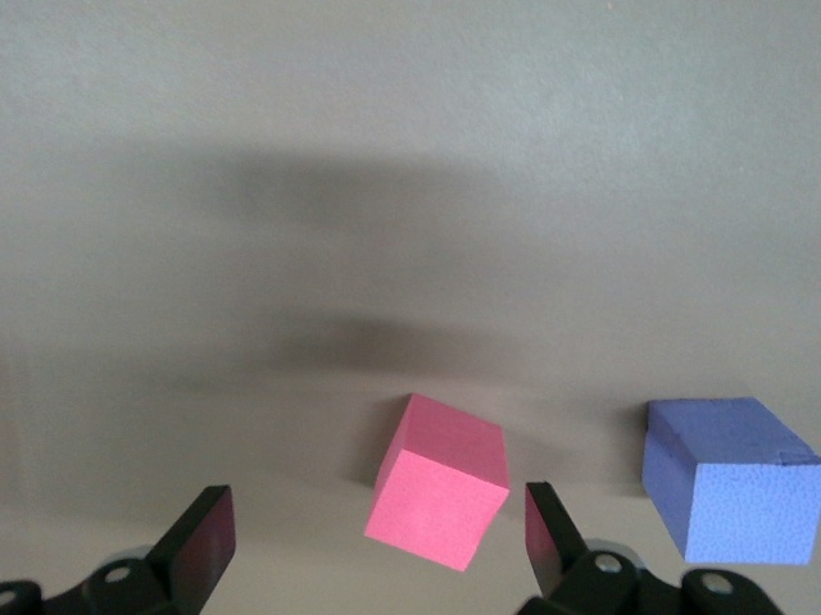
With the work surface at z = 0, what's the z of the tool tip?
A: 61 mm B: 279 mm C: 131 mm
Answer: C
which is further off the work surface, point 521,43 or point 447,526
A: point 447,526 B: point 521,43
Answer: A
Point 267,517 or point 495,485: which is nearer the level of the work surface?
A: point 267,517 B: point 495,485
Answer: A
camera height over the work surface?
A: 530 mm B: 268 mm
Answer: B
